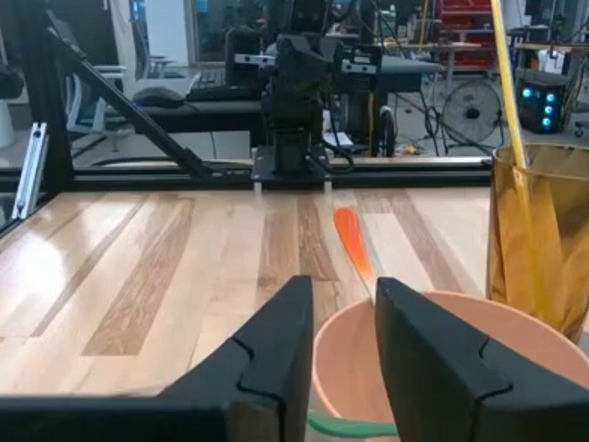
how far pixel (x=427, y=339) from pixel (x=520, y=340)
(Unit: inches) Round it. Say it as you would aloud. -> ten inches
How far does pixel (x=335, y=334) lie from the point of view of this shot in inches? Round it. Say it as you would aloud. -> eleven inches
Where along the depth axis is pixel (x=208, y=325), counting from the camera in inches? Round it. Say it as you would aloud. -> seventeen inches
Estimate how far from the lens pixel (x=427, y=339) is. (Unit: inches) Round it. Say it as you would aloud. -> three inches
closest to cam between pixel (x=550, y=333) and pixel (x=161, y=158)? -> pixel (x=550, y=333)
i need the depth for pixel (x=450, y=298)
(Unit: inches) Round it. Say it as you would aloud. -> twelve inches
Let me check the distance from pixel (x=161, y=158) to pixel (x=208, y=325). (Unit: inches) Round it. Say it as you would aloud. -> twenty inches
